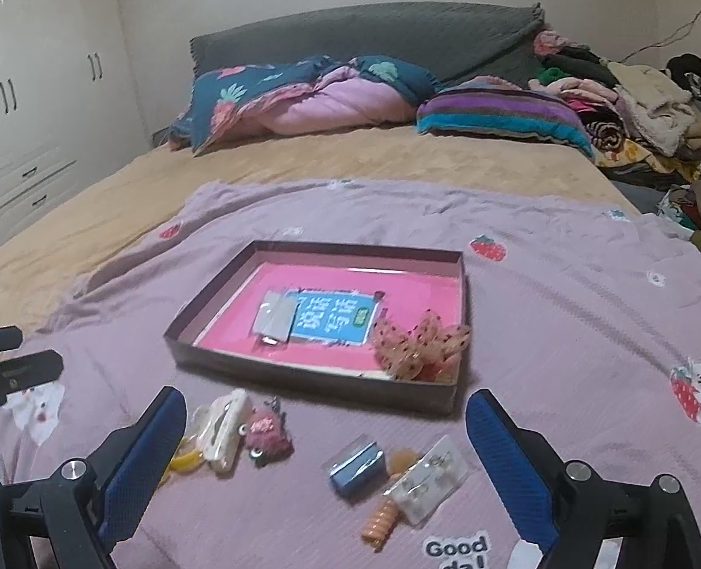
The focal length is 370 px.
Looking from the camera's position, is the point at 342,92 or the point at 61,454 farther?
the point at 342,92

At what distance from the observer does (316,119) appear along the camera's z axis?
4.201 ft

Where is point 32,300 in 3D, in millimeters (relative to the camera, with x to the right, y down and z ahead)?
(-636, 27, 538)

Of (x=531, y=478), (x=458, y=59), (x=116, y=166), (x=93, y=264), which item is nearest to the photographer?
(x=531, y=478)

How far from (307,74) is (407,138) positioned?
20.15 inches

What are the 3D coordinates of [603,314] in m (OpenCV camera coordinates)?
(0.306, 0.034, 0.367)

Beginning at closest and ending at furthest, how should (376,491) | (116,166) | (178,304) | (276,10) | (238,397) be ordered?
(376,491), (238,397), (178,304), (276,10), (116,166)

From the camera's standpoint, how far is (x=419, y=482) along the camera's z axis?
232mm

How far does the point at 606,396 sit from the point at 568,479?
301 mm

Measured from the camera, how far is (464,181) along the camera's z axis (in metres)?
0.780

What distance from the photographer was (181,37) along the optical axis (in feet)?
6.628

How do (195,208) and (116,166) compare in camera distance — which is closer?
(195,208)

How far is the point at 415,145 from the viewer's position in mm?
1057

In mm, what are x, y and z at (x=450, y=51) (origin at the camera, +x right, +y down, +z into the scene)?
(567, -1269, 1677)

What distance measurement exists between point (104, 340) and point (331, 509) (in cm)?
37.2

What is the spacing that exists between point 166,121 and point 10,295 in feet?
7.929

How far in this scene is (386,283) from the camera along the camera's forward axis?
475 millimetres

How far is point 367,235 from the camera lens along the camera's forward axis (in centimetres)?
56.1

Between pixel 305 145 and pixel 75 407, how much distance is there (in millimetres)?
1084

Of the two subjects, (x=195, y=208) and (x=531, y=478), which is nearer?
(x=531, y=478)

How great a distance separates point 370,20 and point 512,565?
2270 millimetres

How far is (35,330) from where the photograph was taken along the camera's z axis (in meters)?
0.436

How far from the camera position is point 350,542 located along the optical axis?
217 mm
